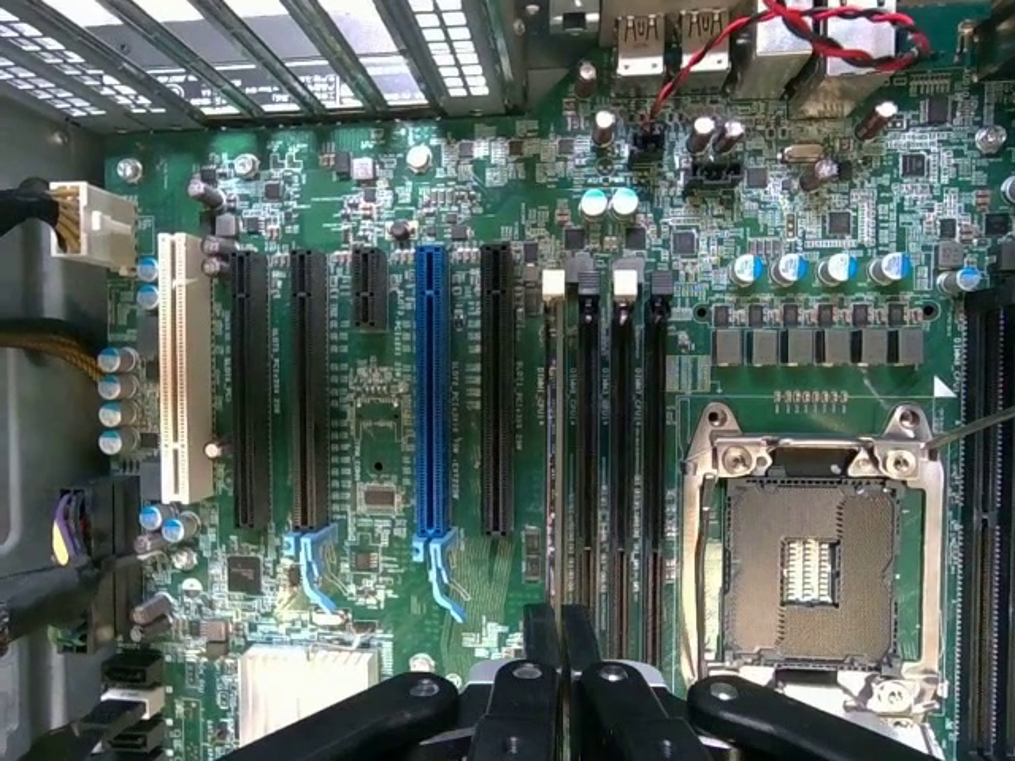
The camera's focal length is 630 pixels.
the empty processor socket @ (809,562) width across ... 4.9 cm.
